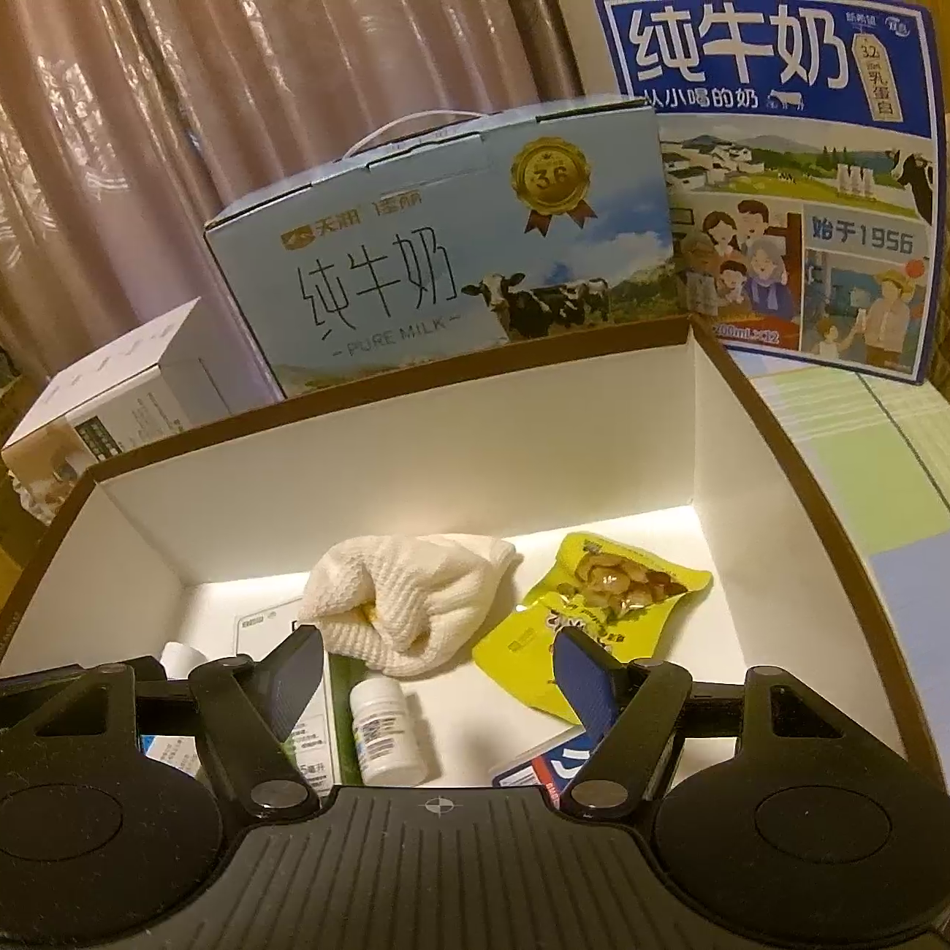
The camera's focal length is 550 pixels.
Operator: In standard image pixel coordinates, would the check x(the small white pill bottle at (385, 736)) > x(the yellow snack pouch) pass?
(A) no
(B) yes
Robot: (A)
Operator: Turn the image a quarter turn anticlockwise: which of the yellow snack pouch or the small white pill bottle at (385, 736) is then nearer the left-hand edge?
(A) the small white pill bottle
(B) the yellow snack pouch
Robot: (B)
